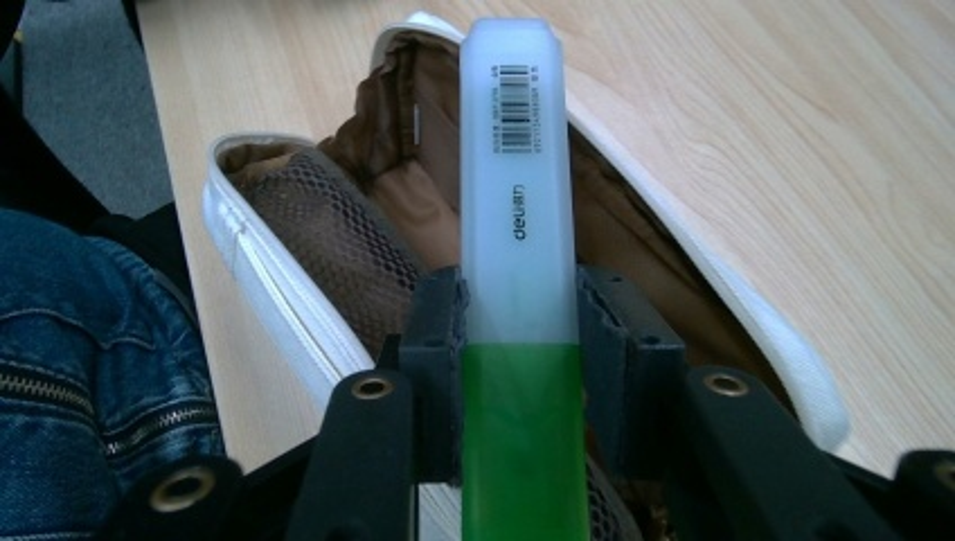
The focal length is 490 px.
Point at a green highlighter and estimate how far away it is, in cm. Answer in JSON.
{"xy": [521, 456], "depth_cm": 7.6}
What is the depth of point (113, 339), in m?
0.254
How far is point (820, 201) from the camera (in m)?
0.251
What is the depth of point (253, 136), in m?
0.196
